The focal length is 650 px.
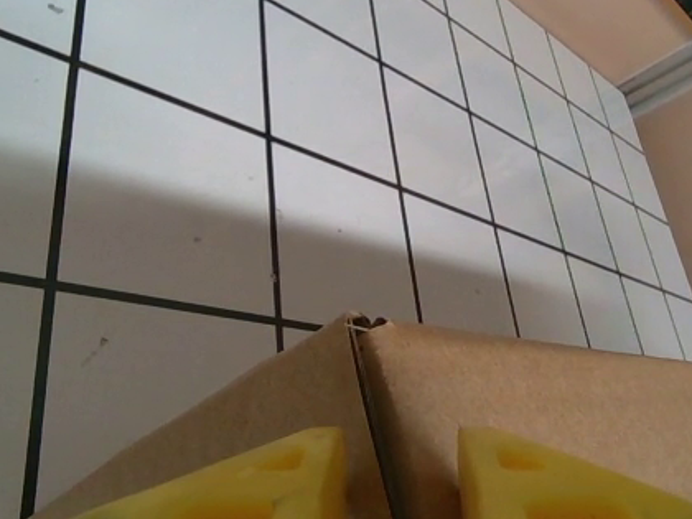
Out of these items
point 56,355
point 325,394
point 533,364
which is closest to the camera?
point 325,394

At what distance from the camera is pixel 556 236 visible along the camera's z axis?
533 mm

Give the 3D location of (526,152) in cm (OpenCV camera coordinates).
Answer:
(15.7, -9.3, 55.3)

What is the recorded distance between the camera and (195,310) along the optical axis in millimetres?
273

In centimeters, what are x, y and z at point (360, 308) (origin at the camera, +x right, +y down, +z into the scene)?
(0.8, 2.5, 34.0)

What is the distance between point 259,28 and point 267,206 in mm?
114

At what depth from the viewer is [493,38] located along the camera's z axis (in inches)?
23.52

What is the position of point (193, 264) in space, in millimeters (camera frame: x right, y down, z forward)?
(-64, 2, 281)

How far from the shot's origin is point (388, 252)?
37.3cm

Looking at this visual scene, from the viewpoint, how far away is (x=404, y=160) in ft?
1.372

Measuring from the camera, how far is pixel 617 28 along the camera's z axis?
78.0cm

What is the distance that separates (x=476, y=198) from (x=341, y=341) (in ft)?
1.232

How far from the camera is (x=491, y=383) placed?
117 millimetres

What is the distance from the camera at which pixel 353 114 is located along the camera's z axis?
39.9 centimetres

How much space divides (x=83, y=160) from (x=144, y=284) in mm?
55

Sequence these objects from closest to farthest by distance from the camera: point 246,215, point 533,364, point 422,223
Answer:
point 533,364 → point 246,215 → point 422,223

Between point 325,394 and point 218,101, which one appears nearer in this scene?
point 325,394

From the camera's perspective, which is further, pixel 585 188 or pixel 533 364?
pixel 585 188

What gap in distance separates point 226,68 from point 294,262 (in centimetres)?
10.8

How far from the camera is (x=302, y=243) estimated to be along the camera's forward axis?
12.95 inches

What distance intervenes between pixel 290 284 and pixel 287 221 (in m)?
0.033

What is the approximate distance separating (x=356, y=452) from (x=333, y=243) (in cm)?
24.9
